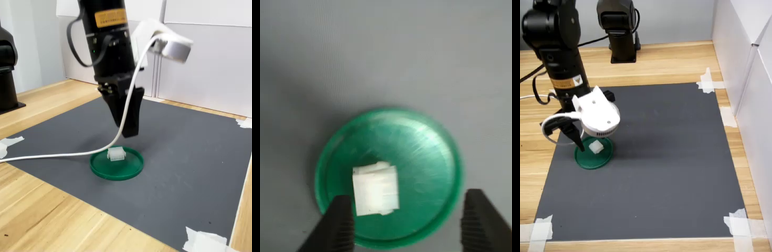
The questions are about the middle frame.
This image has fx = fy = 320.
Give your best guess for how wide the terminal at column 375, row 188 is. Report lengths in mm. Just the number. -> 25
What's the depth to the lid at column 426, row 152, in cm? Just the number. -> 19.1
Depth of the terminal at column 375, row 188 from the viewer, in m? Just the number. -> 0.183
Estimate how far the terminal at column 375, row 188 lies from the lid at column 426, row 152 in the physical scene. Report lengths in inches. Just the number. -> 1.4
